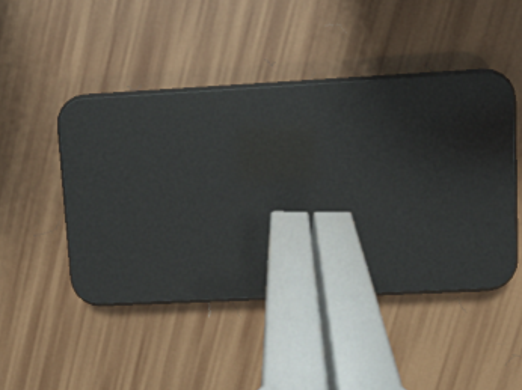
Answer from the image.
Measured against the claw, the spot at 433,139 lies right.
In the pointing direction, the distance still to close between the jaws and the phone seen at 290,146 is 0.059m.
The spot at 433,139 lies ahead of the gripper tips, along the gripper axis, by 0.059m.
